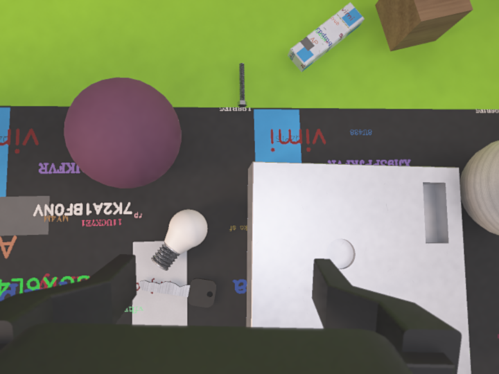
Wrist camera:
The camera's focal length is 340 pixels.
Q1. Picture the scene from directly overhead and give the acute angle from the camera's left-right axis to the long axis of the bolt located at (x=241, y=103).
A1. About 89 degrees.

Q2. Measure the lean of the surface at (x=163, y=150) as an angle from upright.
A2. About 28 degrees.

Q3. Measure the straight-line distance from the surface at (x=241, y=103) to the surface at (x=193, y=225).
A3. About 95 mm.

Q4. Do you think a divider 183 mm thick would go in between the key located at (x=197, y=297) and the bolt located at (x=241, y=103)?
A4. No.

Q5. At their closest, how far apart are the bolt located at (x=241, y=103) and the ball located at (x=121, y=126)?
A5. About 50 mm.

